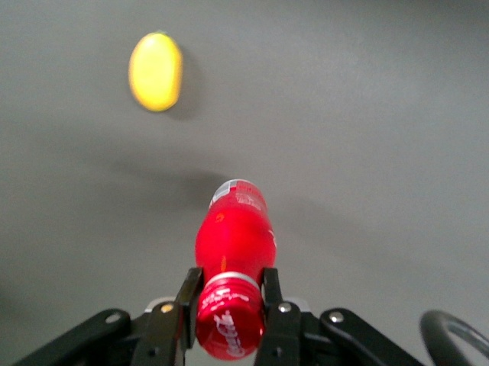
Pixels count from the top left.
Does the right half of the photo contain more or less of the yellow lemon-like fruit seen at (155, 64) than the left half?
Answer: Less
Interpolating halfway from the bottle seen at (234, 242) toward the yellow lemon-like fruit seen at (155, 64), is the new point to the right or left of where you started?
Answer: Left
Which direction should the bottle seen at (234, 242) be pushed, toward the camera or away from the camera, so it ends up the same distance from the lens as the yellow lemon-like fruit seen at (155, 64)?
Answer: Away from the camera
